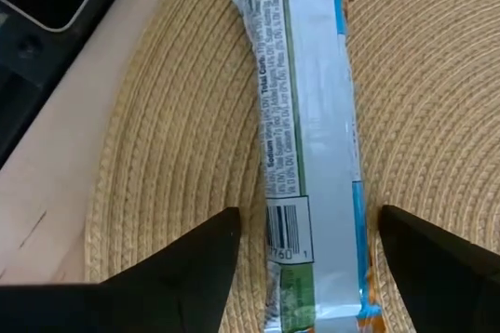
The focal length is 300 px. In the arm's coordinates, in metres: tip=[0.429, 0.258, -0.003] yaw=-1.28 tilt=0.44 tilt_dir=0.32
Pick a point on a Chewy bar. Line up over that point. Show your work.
Chewy bar: at (317, 252)
Where the gripper would land: (309, 217)
Error right in the picture ≈ 0.001 m
Error up in the picture ≈ -0.008 m
Picture right, in the arm's axes = (cos(yaw), sin(yaw)) = (cos(-1.28), sin(-1.28)) = (0.287, -0.958)
Picture up, in the arm's axes = (-sin(yaw), cos(yaw)) = (0.958, 0.287)
Move = error right × picture right + error up × picture up = 0.001 × (0.287, -0.958) + (-0.008) × (0.958, 0.287) = (-0.007, -0.003) m
New position = tip + move = (0.429, 0.258) + (-0.007, -0.003) = (0.422, 0.255) m
Distance to move = √((-0.007)² + (-0.003)²) = 0.008 m
Lined up to begin with (within 0.02 m)? 0.008 < 0.02, so yes
